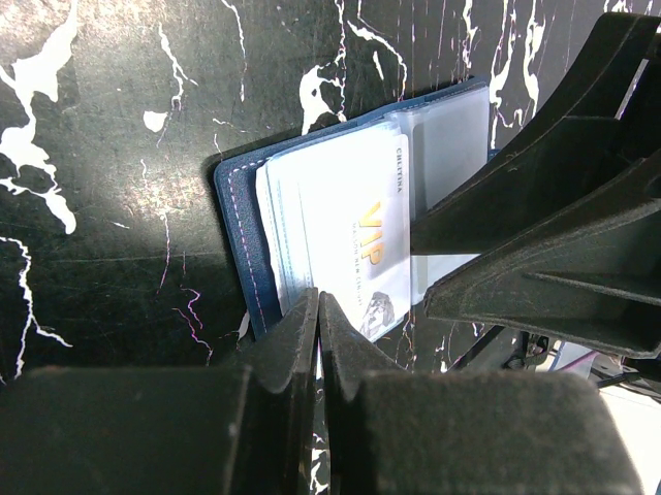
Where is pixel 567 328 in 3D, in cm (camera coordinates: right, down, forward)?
(9.1, 2.9, 14.9)

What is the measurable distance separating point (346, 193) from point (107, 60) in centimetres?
8.2

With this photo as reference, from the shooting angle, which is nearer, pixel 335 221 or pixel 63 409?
pixel 63 409

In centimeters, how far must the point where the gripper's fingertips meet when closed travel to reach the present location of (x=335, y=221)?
3.0

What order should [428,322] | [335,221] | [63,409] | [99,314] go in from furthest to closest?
1. [428,322]
2. [335,221]
3. [99,314]
4. [63,409]

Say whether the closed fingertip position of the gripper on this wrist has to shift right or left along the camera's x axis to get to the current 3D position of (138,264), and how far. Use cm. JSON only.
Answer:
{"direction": "left", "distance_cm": 5.1}

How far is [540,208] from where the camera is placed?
17.6cm

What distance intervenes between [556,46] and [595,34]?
0.391 ft

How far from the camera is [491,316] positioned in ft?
0.49

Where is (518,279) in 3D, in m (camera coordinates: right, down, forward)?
(0.069, 0.010, 0.141)

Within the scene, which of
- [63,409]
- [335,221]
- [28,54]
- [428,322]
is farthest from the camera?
[428,322]

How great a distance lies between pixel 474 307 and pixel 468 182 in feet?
0.18

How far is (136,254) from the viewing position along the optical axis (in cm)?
11.4

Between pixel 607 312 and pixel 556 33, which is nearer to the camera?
pixel 607 312

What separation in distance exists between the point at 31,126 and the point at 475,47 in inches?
7.54

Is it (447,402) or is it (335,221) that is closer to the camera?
(447,402)

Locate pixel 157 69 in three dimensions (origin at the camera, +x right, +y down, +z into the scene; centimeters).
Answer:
(-4.3, -4.7, 10.5)

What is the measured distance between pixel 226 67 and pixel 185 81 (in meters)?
0.01

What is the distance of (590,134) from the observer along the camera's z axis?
0.16 metres

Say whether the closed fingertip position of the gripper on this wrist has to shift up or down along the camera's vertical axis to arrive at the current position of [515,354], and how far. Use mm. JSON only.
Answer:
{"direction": "down", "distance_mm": 78}

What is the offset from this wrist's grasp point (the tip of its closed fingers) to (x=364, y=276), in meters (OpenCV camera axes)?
(0.019, -0.007, 0.017)

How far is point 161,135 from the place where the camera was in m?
0.11

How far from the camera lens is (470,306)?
0.15 metres

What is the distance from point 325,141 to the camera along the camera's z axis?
0.447 ft

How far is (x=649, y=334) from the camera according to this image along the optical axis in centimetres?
14.1

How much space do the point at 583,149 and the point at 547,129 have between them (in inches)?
0.71

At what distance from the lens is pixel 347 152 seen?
0.14 metres
